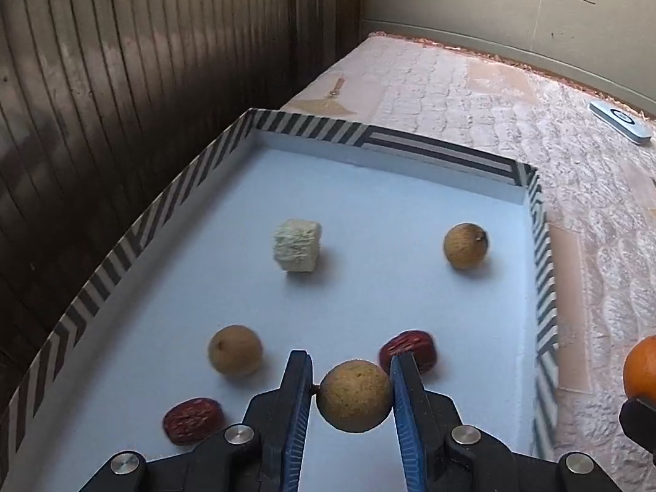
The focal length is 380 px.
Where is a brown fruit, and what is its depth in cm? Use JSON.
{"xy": [235, 351], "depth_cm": 15.6}
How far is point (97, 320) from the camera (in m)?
0.167
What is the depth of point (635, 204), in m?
0.291
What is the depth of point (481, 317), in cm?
19.8
